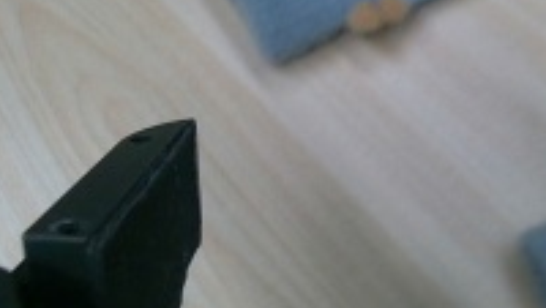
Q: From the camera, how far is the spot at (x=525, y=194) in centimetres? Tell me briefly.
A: The spot at (x=525, y=194) lies at roughly 16.1 centimeters from the camera.
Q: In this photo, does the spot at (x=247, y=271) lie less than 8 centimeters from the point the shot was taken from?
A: nope
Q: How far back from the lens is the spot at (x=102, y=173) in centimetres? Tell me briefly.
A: In camera coordinates, the spot at (x=102, y=173) has a depth of 8.4 centimeters.
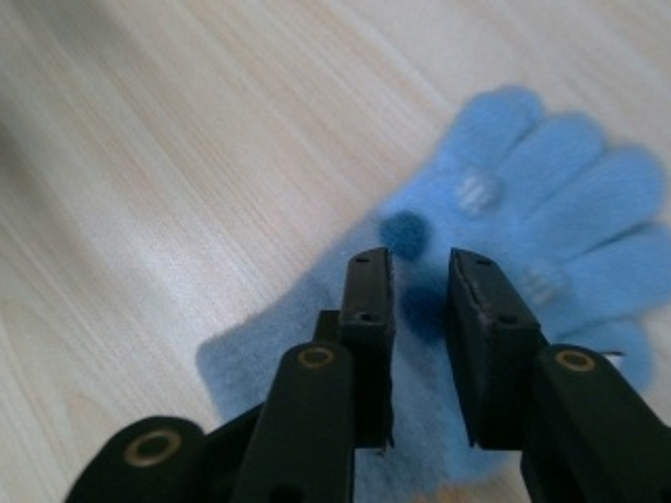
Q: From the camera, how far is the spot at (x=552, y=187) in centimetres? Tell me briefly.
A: The spot at (x=552, y=187) lies at roughly 12.8 centimeters from the camera.
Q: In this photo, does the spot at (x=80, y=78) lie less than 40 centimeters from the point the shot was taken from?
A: yep
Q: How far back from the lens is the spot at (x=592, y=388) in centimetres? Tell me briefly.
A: In camera coordinates, the spot at (x=592, y=388) has a depth of 5.8 centimeters.
